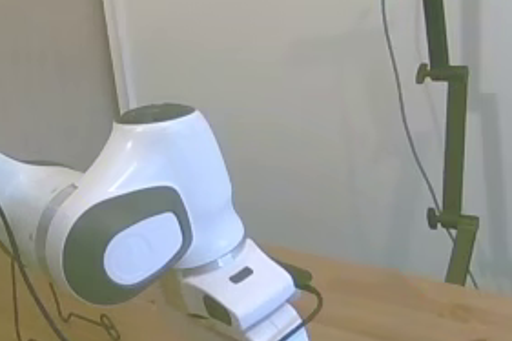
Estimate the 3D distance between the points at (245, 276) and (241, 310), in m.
0.04
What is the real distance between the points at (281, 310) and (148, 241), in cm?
13.4
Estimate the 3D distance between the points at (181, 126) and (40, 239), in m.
0.14
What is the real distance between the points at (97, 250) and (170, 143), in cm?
10.3
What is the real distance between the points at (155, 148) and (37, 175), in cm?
12.0
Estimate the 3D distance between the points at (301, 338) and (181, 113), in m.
0.21
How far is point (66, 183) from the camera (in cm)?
58.0
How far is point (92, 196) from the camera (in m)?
0.54
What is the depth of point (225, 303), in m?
0.57
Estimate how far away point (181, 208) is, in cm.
55.6
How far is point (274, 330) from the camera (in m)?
0.57
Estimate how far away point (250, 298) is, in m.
0.57
